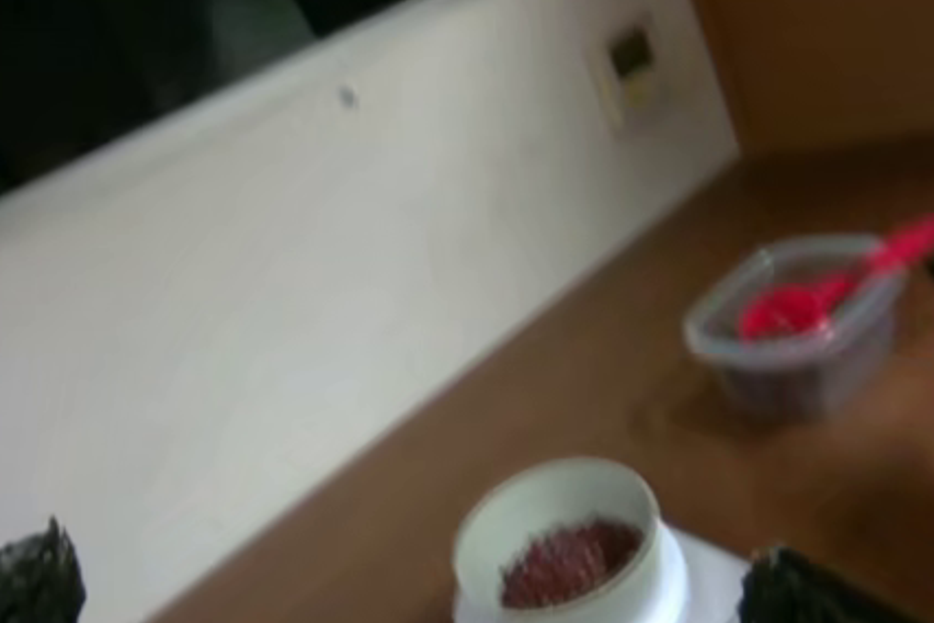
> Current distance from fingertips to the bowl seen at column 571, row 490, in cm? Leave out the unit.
37.5
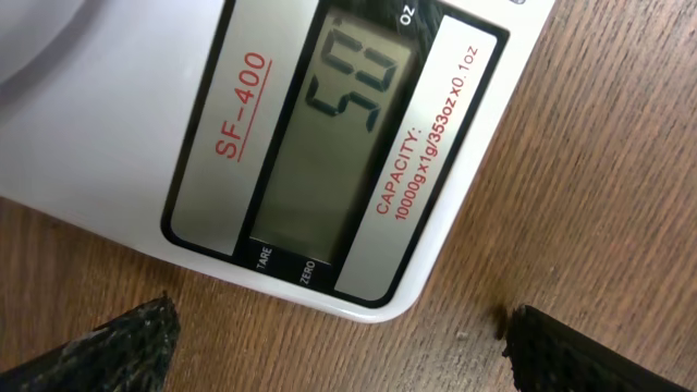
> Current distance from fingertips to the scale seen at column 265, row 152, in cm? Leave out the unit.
5.0
